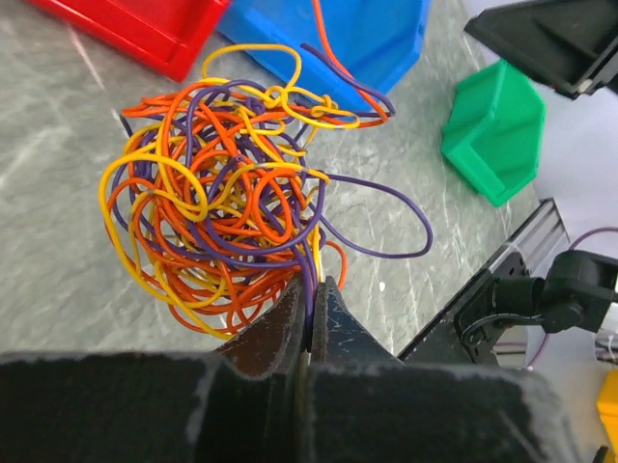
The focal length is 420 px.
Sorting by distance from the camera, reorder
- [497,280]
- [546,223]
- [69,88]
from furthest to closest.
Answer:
1. [546,223]
2. [497,280]
3. [69,88]

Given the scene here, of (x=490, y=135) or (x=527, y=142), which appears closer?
(x=527, y=142)

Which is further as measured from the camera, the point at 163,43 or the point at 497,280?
the point at 497,280

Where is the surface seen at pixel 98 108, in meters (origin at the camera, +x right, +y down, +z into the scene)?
(-0.152, -0.089, 0.309)

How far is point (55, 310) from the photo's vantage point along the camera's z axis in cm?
27.3

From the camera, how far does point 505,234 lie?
0.620m

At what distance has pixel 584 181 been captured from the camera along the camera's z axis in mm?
681

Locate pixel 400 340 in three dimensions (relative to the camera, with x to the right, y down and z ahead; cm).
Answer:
(9.9, 11.9, 44.6)

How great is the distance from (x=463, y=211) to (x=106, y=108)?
443 millimetres

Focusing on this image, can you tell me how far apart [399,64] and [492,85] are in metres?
0.232

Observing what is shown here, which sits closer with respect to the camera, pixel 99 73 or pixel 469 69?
pixel 99 73

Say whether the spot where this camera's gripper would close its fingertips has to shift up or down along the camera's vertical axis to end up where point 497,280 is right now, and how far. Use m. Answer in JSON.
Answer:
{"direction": "down", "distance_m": 0.048}

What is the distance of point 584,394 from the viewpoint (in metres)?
0.680

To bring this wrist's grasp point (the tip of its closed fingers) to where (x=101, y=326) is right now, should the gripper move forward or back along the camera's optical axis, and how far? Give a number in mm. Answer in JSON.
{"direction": "forward", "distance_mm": 137}

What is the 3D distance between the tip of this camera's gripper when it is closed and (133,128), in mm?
238

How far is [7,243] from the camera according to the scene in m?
0.264

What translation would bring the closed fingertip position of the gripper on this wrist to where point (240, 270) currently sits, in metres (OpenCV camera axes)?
(-0.028, -0.004, 0.008)

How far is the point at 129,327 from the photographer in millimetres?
296

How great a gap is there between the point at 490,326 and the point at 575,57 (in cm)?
36.1

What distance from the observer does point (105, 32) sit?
0.290m

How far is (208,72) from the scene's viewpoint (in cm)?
36.6

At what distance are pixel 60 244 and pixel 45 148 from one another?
6.5 cm

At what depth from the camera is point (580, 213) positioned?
70.8 cm

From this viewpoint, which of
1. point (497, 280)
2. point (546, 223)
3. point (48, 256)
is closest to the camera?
point (48, 256)

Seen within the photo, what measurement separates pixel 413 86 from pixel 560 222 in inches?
16.44

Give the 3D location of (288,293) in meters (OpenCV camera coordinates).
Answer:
(-0.006, 0.018, 0.119)

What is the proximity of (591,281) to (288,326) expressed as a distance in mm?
467
